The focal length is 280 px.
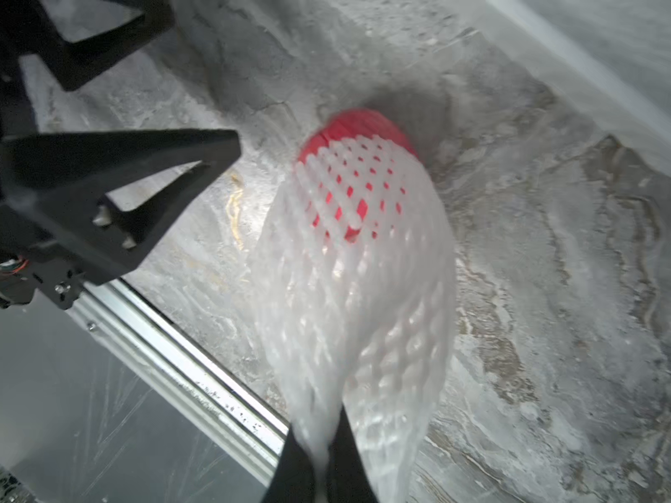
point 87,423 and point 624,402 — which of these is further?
point 87,423

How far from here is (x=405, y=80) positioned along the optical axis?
18.4 centimetres

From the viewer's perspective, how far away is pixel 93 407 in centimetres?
34.9

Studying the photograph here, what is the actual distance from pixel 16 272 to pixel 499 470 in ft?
1.67

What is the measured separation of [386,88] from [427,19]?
0.04m

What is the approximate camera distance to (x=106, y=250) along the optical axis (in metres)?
0.11

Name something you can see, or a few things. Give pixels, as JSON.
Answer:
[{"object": "white foam net", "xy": [353, 304]}]

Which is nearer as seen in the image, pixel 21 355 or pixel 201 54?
pixel 201 54

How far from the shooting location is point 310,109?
0.20m

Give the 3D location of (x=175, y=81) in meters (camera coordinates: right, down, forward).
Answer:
(-0.125, -0.124, 0.212)

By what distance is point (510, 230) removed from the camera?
0.651 ft

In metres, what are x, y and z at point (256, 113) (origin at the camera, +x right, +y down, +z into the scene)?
(-0.060, -0.097, 0.208)

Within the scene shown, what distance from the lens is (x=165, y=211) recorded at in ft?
0.42

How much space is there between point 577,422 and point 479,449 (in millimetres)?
77

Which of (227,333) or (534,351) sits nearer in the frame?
(534,351)

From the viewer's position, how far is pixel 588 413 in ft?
0.74

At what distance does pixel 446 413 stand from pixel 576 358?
10.5 cm

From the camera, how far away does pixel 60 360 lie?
13.25 inches
